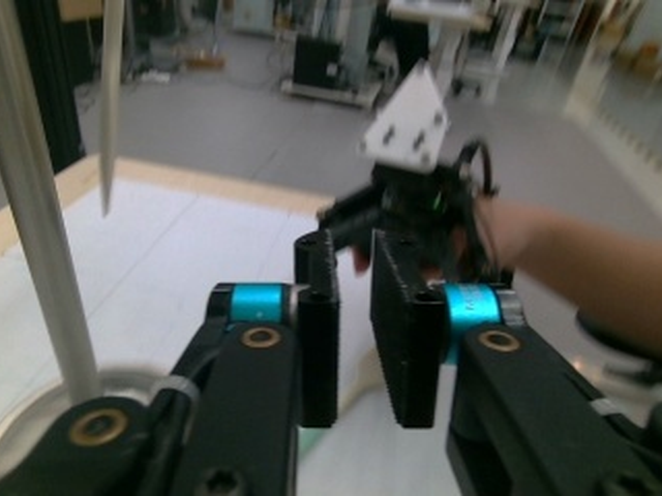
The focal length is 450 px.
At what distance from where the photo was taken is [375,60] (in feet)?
12.02

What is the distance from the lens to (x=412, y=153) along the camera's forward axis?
287 millimetres

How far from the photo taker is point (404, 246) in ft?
0.34

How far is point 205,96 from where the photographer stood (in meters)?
2.98

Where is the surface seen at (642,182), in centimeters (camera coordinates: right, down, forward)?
(183.8, -38.6, 272.2)

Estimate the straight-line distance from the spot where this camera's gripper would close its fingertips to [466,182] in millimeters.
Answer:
223

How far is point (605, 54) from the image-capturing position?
5.08 metres

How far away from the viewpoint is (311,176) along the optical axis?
215.2 cm

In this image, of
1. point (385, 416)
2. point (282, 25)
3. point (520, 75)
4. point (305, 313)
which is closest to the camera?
point (305, 313)

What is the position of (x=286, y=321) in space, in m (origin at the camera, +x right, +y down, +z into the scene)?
(-0.008, 0.013, 0.080)

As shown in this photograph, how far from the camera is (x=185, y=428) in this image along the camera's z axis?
0.06 meters

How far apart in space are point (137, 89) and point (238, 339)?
10.786 feet

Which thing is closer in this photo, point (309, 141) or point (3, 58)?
point (3, 58)

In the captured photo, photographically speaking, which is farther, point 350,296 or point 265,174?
point 265,174

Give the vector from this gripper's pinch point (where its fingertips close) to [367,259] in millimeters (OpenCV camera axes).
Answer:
(22, 1, 223)

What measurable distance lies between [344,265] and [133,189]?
0.30 meters

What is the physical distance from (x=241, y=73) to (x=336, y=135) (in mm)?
1375

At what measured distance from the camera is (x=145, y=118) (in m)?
2.52

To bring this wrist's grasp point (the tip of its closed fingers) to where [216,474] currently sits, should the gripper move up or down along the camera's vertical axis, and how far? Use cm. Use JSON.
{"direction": "down", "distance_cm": 1.7}

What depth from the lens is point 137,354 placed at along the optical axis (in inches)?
14.29

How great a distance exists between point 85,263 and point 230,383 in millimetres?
453

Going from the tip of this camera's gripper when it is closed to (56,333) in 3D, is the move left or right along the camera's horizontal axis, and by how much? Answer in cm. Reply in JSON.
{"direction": "left", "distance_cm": 14.3}

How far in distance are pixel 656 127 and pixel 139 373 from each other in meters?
4.68

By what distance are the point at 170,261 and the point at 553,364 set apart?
45.3 centimetres

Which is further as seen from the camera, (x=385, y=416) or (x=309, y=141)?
(x=309, y=141)

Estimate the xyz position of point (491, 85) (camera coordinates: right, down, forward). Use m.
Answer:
(1.527, -1.555, 4.349)

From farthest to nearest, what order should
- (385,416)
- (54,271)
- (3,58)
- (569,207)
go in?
1. (569,207)
2. (385,416)
3. (54,271)
4. (3,58)
